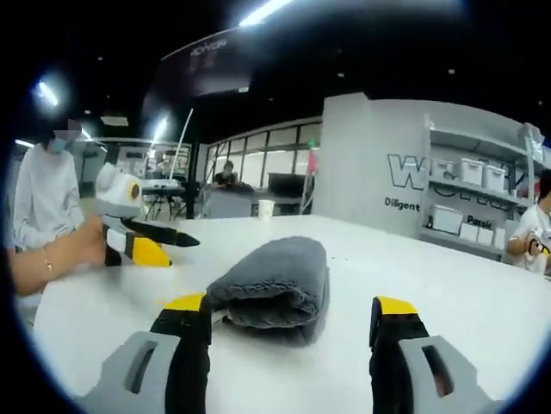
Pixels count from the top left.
### Determine whether the spot at pixel (343, 176) or the spot at pixel (254, 201) is closer to the camera. Tell me briefly.
That would be the spot at pixel (254, 201).

### Determine whether the spot at pixel (263, 297) or the spot at pixel (331, 194) is closer to the camera. Tell me briefly.
That would be the spot at pixel (263, 297).

### Determine whether the spot at pixel (388, 208) or the spot at pixel (322, 192) is closer to the camera. Tell me briefly.
That would be the spot at pixel (388, 208).

### Compute the norm of the vector from the spot at pixel (343, 176) to the spot at pixel (388, 208). Report lengths in feet. Tell me briefly.
About 2.7 feet, straight-line.

### What's the distance to the spot at pixel (349, 105) from the camera position, in feet? Tell me briefly.
Around 8.1 feet.

### How far from the spot at pixel (322, 192) is the spot at pixel (331, 194), in feet? Tell me briefly.
They're about 0.5 feet apart.

